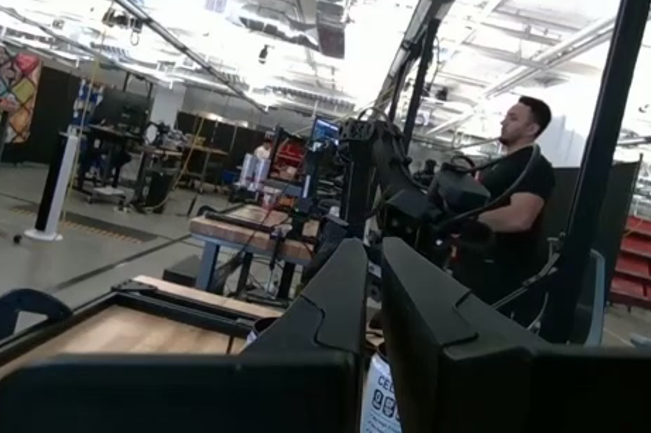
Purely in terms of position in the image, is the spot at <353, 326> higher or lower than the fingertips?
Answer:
Lower.
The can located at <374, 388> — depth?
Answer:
28.1 cm.
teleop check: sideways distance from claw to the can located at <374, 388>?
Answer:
Right: 1.7 cm.
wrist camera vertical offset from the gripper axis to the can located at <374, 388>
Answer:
Down: 16.0 cm.
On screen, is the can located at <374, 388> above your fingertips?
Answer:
No.
